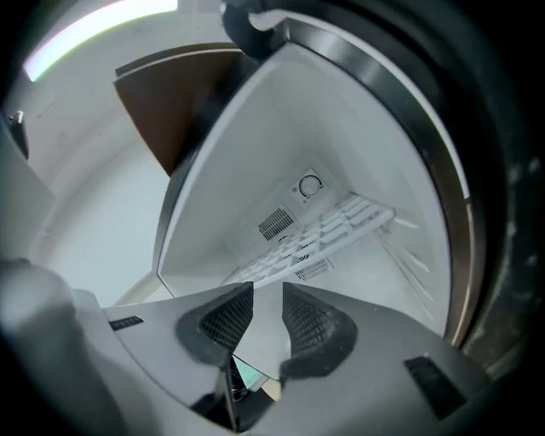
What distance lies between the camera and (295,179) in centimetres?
24.8

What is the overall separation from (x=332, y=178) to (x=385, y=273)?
27.2 cm

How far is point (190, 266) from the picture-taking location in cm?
26.3

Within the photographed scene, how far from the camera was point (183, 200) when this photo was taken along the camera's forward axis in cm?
9.3

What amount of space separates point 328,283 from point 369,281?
0.11m

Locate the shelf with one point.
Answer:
(328, 227)

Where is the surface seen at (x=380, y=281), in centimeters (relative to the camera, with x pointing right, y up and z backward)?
(27.7, -16.4, -24.9)

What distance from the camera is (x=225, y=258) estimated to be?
0.34 m

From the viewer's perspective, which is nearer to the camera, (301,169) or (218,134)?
(218,134)

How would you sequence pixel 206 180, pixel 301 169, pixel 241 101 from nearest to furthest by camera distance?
pixel 241 101 → pixel 206 180 → pixel 301 169

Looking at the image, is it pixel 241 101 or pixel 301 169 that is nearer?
pixel 241 101

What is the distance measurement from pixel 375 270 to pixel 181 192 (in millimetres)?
390

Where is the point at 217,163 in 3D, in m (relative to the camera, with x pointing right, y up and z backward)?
(-0.038, 0.039, -0.084)

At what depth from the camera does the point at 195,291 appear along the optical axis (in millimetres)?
240

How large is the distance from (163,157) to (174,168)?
0.01 m

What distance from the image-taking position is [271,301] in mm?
363

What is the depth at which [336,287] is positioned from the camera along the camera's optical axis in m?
0.29

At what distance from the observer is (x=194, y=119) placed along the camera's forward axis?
2.57 inches
